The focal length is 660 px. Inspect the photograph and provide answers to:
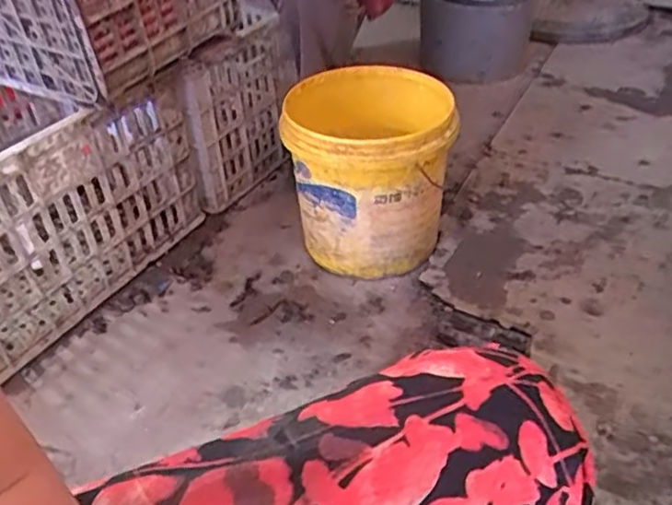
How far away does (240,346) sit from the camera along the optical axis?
3.258 ft

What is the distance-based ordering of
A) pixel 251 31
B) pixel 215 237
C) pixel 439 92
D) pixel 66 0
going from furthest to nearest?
pixel 251 31
pixel 215 237
pixel 439 92
pixel 66 0

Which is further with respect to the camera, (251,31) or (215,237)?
(251,31)

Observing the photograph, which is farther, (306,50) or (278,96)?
(278,96)

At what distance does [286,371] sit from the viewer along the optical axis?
0.944 m

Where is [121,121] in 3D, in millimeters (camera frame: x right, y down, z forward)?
(-334, -204, 1024)

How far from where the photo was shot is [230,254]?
3.889ft

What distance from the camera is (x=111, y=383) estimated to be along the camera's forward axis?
945 millimetres

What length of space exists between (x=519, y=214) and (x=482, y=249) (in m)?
0.107

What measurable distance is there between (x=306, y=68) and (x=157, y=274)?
0.485m

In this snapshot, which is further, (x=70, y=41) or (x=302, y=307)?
(x=302, y=307)

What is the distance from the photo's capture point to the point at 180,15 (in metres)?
1.027

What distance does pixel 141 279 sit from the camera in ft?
3.742

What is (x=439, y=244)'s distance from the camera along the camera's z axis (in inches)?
45.31

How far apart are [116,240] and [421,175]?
1.658 feet

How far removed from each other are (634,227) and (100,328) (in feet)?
2.955

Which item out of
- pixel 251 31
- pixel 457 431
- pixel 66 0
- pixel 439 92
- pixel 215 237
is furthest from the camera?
pixel 251 31

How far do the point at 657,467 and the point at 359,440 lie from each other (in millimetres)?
616

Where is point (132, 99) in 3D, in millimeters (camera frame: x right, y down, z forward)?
(-318, -238, 1028)

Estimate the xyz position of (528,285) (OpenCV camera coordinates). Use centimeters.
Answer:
(30.2, 5.1, 103.2)

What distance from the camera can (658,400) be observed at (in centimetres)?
84.0

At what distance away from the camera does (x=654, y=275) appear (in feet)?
3.395

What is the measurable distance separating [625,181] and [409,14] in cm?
121.7
